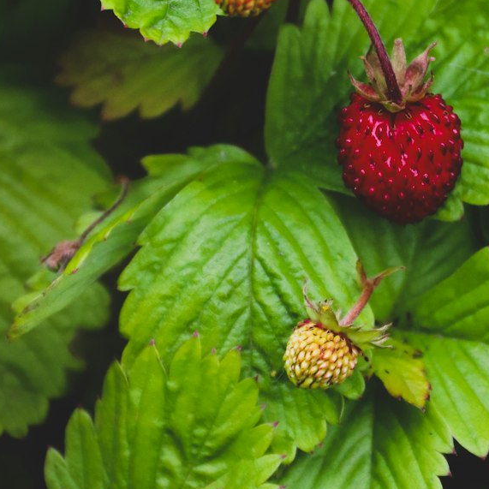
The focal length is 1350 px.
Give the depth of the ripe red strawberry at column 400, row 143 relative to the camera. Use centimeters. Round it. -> 16 centimeters
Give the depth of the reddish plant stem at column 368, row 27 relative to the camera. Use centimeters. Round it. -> 16 centimeters
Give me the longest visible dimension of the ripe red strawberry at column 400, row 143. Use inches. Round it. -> 1 inch
